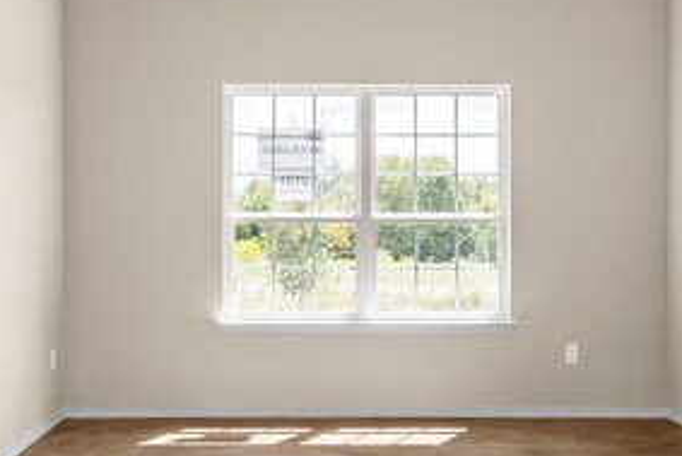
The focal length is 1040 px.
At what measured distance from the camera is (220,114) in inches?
260

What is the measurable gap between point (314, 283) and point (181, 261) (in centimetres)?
85

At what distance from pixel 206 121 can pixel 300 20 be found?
88cm

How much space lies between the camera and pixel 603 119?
21.7 ft

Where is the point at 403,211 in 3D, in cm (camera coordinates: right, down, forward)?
(40, -11, 673)

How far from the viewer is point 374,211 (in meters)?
6.71

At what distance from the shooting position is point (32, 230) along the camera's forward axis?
587cm

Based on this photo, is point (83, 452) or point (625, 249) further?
point (625, 249)

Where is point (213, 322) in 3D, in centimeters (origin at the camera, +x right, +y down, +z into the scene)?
(-80, 59, 657)

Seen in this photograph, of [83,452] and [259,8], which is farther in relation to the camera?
[259,8]

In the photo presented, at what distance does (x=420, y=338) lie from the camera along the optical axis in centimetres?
658

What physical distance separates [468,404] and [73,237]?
2.69 m

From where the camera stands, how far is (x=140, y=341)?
259 inches

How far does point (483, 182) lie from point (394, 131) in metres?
0.66

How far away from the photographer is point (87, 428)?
6211 millimetres

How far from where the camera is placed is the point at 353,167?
673 centimetres

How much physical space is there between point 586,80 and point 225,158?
2352 mm

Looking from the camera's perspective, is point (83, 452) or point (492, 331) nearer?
point (83, 452)

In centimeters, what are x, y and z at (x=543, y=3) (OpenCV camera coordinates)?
(129, -143, 663)

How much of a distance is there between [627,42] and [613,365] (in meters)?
2.05

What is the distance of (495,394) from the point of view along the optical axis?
6.59m
